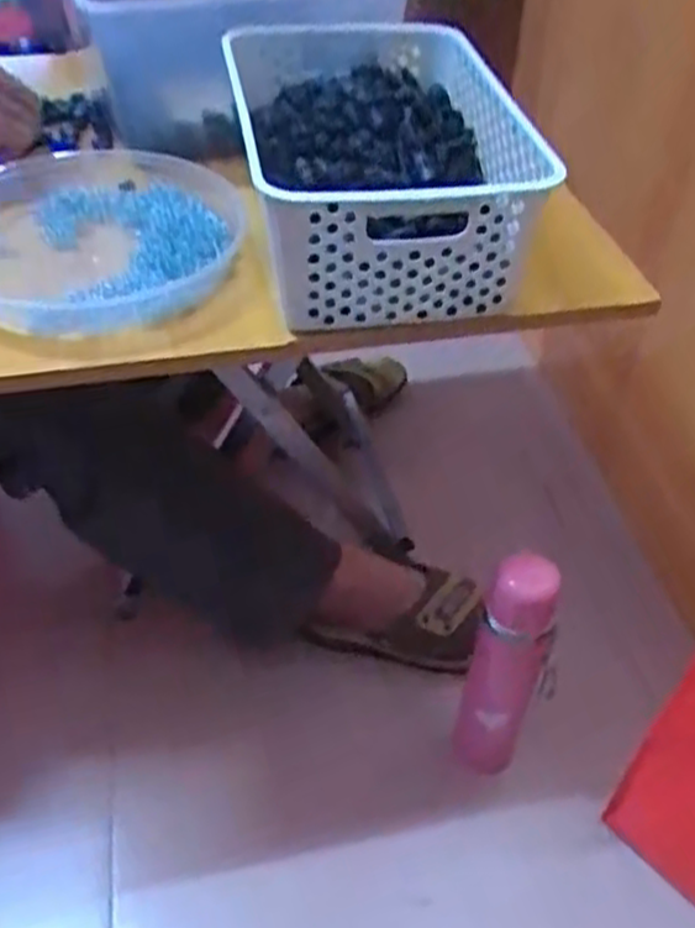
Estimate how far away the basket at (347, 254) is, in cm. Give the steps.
Opposite edges: (250, 174), (567, 174)
Physical size ≈ 24.0 cm
Size in pixels = 567 - 250 = 317 px
Focal length ≈ 880 px
Depth = focal length × physical size / size in pixels = 880 × 24.0 / 317 = 66.6 cm
